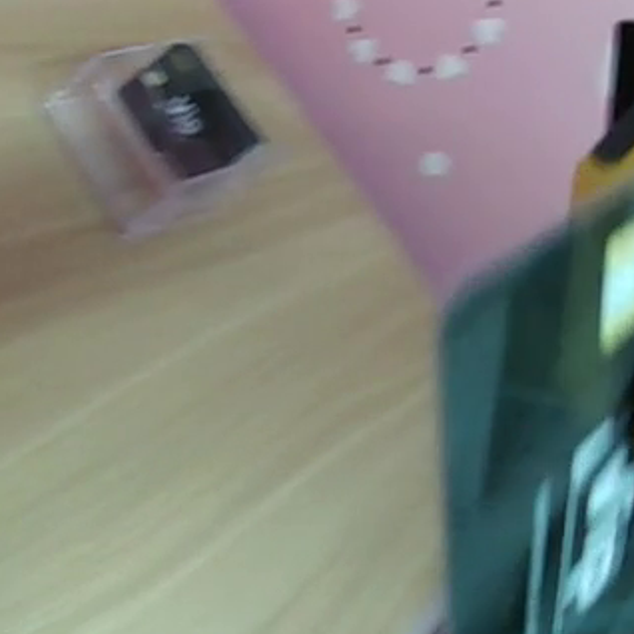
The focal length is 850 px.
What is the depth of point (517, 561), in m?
0.085
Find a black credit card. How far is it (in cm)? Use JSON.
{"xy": [192, 124], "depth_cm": 48.0}
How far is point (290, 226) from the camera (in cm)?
59.2
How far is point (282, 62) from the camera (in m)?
0.775
